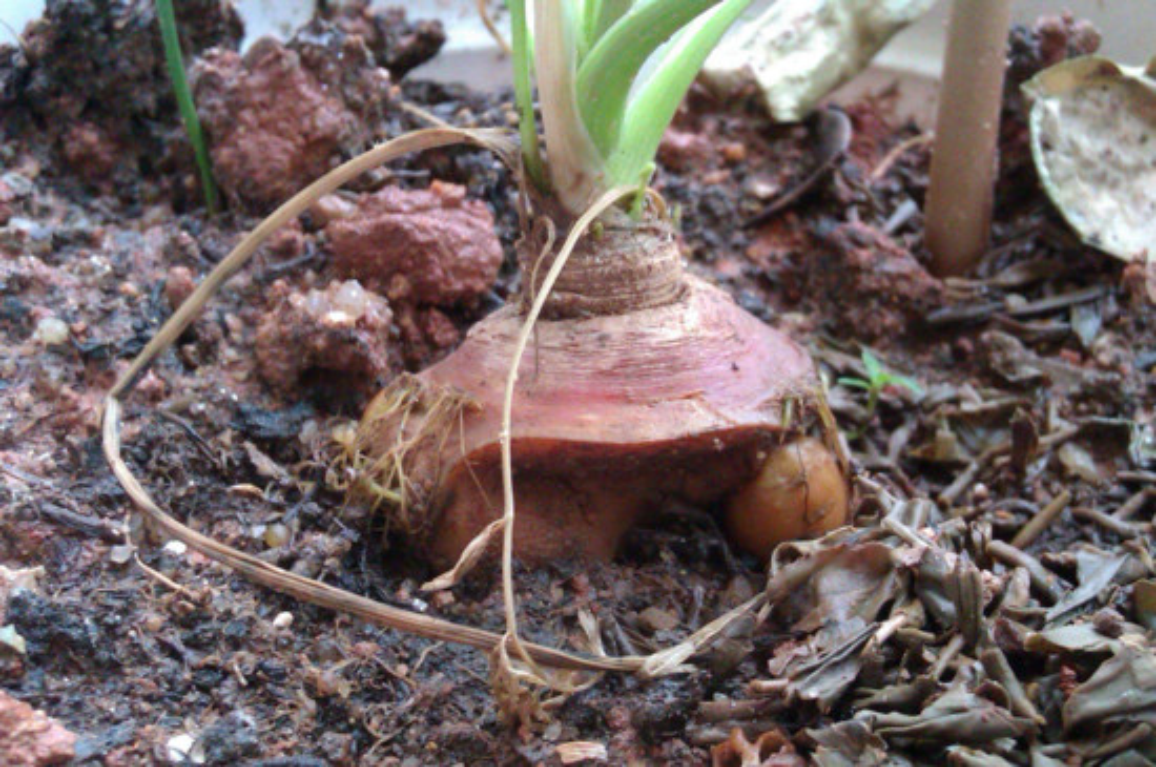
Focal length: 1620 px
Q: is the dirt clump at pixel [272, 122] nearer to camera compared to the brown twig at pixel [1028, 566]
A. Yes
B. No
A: B.
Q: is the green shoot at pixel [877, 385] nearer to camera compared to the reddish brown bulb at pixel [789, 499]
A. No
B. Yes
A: A.
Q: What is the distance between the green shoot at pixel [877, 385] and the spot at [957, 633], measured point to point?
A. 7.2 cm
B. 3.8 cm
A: A.
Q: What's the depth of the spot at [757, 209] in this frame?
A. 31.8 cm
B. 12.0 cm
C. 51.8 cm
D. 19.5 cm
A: A.
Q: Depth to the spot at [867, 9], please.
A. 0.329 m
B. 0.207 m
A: A.
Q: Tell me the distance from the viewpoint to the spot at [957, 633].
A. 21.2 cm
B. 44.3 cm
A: A.
